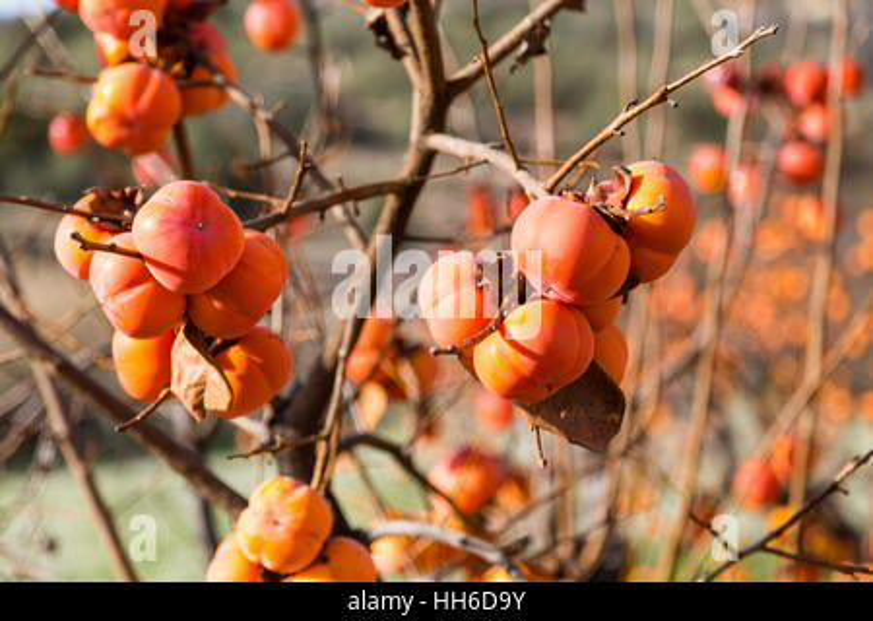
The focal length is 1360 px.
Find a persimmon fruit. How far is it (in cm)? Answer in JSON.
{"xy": [536, 352], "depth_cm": 66.8}
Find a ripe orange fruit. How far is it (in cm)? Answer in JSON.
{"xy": [662, 224], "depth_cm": 69.3}
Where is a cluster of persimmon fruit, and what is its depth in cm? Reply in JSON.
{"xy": [561, 282], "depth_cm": 67.4}
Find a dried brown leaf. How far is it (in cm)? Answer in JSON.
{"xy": [198, 375], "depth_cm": 73.9}
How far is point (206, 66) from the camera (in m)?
0.968
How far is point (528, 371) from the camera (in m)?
0.677
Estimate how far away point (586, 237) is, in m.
0.667
